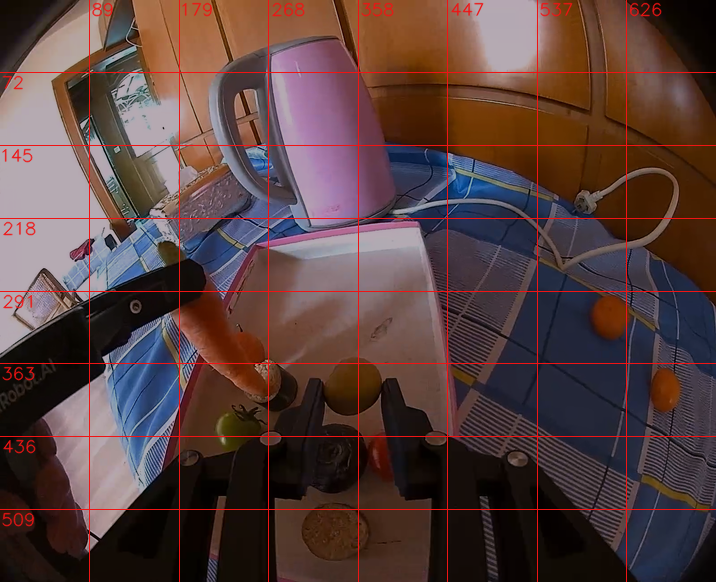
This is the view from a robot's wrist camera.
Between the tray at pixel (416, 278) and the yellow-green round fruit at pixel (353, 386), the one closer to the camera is the yellow-green round fruit.
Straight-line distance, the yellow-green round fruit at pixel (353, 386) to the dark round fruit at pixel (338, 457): 2.2 inches.
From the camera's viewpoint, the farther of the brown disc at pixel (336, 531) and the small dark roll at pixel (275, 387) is the small dark roll.
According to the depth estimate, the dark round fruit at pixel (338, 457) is 5.4 inches from the camera.
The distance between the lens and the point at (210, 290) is 4.8 inches.
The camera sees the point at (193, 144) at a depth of 33.7 inches.
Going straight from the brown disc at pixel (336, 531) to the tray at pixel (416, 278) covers 8.2 inches.
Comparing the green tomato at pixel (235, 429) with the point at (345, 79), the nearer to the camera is the green tomato at pixel (235, 429).
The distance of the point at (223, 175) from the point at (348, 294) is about 14.1 inches.
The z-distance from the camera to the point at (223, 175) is 16.1 inches.
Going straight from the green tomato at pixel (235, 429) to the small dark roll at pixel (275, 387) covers 1.5 inches.
